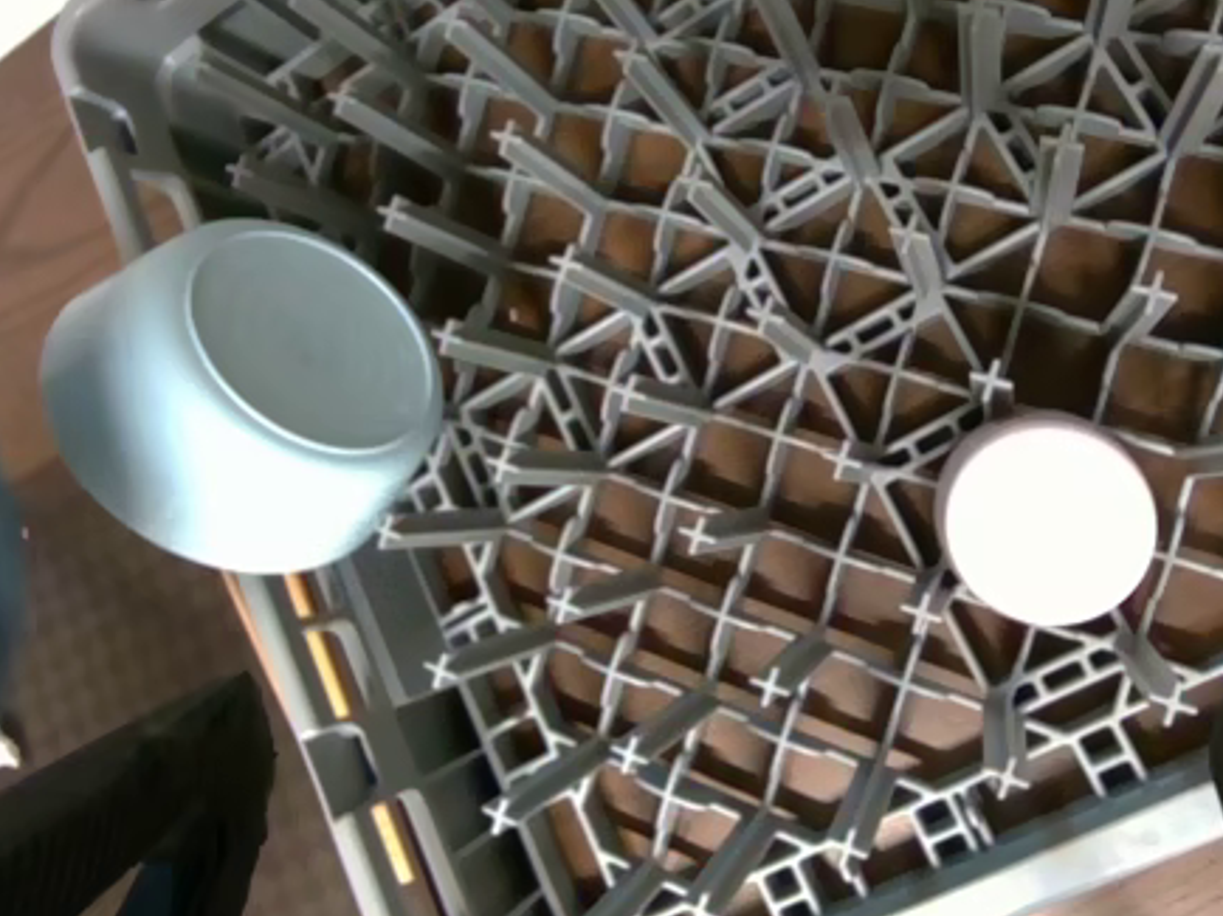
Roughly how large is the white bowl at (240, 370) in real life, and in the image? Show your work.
Actual size: about 10.8 cm
Opposite edges: (141, 534), (334, 250)
Apparent size = sqrt((334 - 141)^2 + (534 - 250)^2) = 343 px
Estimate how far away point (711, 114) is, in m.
0.39
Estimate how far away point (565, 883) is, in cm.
38.8
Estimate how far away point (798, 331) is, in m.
0.33
